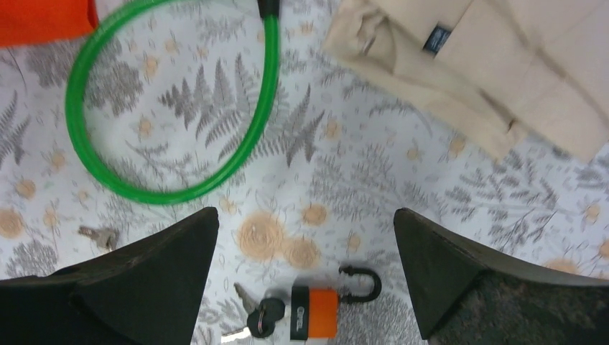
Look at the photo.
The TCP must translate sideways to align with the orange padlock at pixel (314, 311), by 0.7 centimeters right.
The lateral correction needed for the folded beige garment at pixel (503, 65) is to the right.
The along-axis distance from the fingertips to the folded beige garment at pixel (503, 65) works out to 14.0 centimeters.
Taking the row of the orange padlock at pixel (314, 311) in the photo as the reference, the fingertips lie above it.
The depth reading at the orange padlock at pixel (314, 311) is 27.4 centimeters.
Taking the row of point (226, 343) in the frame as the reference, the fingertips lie above it.
